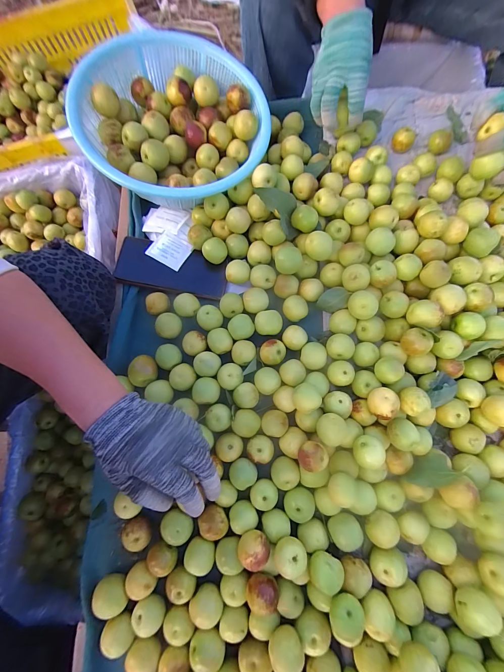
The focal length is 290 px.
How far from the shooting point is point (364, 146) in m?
0.489

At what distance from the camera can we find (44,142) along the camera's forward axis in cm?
61.3

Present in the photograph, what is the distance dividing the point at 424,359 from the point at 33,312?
0.457 m

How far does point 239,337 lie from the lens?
39.5 cm

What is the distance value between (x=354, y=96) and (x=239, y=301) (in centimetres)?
32.4

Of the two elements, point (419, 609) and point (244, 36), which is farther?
point (244, 36)

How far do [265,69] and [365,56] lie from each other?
235 mm

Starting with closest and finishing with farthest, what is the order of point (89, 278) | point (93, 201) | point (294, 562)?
point (294, 562), point (89, 278), point (93, 201)

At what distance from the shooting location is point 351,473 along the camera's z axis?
13.26 inches

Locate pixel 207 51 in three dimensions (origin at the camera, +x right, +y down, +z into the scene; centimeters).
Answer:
(-6.6, -42.5, 42.8)

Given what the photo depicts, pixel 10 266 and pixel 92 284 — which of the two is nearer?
pixel 10 266

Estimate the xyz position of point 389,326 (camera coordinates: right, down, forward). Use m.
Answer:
(0.191, -0.014, 0.399)

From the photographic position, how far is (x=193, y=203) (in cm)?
44.6

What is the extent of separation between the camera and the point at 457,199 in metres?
0.473

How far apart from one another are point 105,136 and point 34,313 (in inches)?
11.59

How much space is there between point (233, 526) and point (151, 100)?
599mm

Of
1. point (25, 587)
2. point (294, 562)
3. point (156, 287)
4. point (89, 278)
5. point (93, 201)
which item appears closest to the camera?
point (294, 562)

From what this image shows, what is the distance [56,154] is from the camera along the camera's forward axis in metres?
0.629

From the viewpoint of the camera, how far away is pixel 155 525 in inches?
13.40

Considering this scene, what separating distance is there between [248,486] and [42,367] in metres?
0.263

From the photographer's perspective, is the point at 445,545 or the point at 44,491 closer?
the point at 445,545

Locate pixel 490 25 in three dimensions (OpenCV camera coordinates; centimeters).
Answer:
(46.7, -60.8, 56.0)

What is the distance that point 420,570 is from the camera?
0.336 metres
